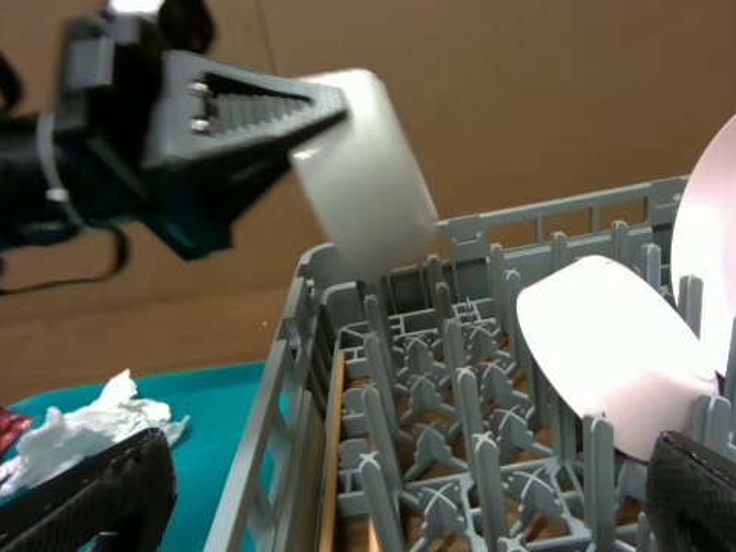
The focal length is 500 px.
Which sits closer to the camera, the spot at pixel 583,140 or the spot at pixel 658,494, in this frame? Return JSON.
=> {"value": "spot at pixel 658,494"}
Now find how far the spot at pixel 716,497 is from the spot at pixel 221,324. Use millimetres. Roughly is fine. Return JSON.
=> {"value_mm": 565}
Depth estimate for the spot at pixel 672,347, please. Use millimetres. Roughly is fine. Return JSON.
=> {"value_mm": 230}
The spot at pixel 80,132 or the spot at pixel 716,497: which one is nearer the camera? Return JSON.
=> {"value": "spot at pixel 716,497"}
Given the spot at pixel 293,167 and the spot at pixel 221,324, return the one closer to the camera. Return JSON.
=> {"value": "spot at pixel 293,167"}
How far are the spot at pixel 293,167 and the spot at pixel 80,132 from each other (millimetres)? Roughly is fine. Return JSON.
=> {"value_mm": 81}
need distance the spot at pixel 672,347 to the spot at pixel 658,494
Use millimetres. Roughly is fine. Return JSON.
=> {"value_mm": 171}
